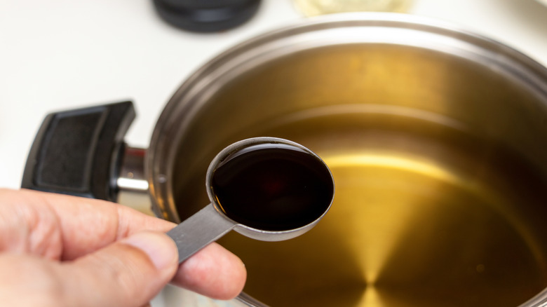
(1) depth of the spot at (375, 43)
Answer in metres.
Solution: 0.366 metres
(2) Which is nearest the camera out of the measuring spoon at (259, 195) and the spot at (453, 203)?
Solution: the measuring spoon at (259, 195)
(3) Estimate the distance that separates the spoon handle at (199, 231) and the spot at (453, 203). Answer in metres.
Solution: 0.168 metres
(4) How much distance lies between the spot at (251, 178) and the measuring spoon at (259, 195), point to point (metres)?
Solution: 0.010 metres
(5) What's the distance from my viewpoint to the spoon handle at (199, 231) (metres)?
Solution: 0.257 metres
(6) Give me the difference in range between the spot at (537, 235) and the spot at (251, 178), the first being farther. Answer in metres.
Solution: 0.057 metres
